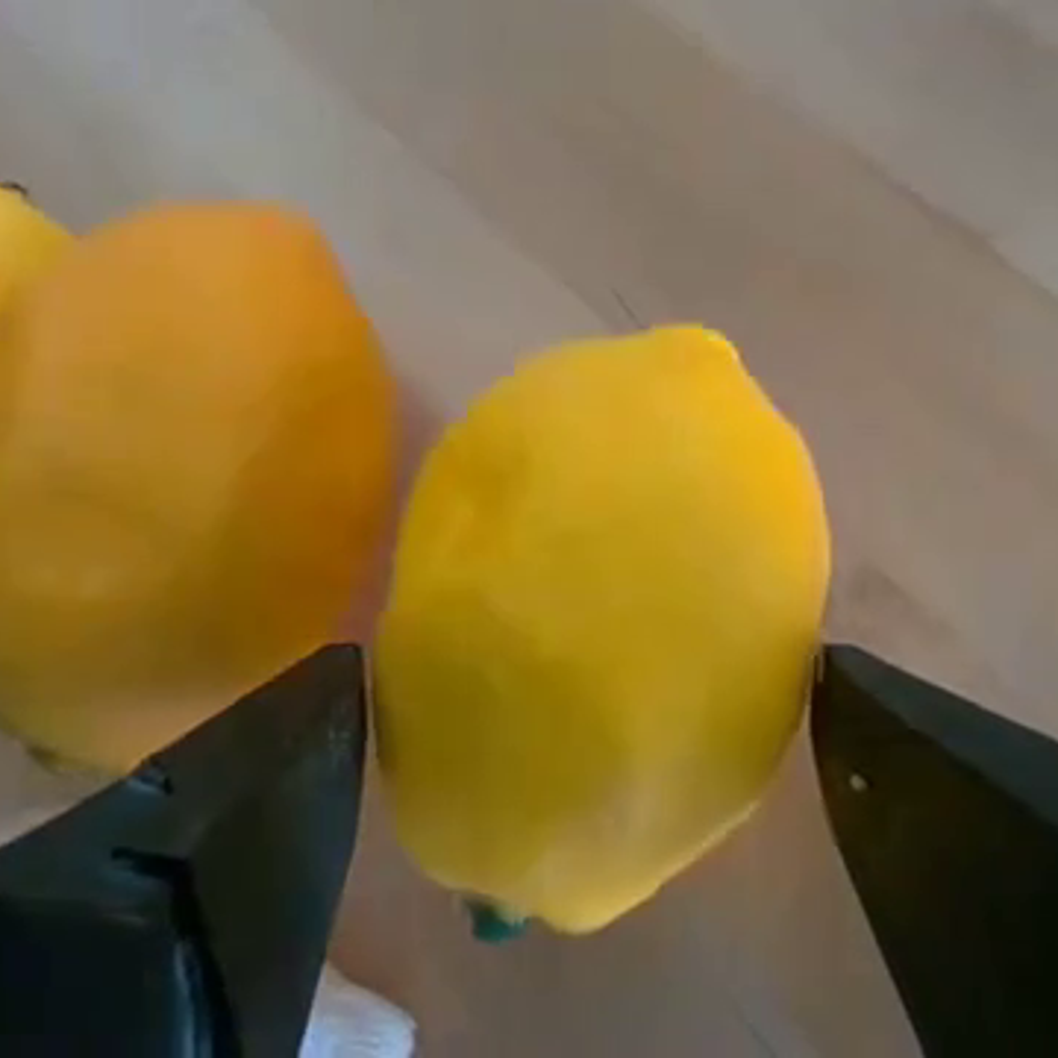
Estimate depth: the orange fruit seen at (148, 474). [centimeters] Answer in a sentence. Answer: The camera sees the orange fruit seen at (148, 474) at a depth of 10.5 centimeters.
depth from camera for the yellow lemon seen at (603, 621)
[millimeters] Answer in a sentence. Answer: The distance from the camera to the yellow lemon seen at (603, 621) is 93 millimeters.
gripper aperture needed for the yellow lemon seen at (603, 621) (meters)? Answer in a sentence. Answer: The width across the yellow lemon seen at (603, 621) works out to 0.045 meters.
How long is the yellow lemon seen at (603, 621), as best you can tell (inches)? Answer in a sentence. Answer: A ruler laid along the yellow lemon seen at (603, 621) would read about 2.6 inches.
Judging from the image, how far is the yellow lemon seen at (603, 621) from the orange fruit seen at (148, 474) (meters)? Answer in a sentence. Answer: The Euclidean distance from the yellow lemon seen at (603, 621) to the orange fruit seen at (148, 474) measures 0.052 meters.
